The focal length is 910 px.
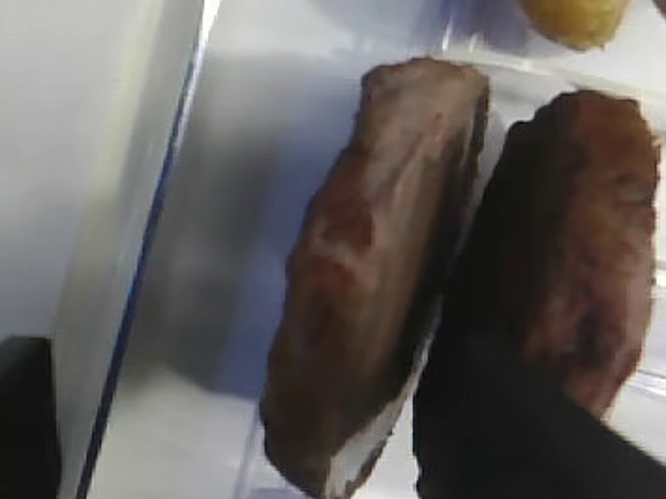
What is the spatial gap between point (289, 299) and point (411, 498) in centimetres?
11.9

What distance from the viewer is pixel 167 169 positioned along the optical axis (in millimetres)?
233

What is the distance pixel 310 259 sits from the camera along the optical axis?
14.7 centimetres

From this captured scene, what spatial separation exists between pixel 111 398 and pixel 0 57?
0.306ft

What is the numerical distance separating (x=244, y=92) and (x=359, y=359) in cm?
10.3

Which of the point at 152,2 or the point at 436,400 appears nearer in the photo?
the point at 436,400

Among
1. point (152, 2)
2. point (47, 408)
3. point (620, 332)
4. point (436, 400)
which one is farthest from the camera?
point (152, 2)

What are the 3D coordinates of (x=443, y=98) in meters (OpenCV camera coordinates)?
(0.019, -0.025, 0.155)

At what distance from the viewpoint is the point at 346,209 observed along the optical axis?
14.6 centimetres

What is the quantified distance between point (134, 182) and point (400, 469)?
103 millimetres

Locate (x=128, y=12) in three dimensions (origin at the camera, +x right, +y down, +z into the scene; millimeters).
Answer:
(-51, -60, 225)

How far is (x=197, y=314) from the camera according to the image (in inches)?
9.44

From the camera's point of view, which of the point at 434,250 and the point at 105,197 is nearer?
the point at 434,250

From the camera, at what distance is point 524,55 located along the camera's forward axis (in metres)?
0.232

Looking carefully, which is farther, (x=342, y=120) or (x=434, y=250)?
(x=342, y=120)

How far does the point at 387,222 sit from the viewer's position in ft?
0.480

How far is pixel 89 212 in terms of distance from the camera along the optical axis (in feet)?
0.763

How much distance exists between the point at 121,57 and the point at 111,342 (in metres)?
0.074

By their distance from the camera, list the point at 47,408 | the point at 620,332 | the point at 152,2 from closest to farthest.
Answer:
the point at 47,408, the point at 620,332, the point at 152,2

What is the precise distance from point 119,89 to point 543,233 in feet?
0.394

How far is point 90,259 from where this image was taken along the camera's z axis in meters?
0.234

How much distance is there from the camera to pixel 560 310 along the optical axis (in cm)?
14.8

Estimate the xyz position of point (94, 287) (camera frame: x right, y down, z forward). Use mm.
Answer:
(-62, 10, 236)
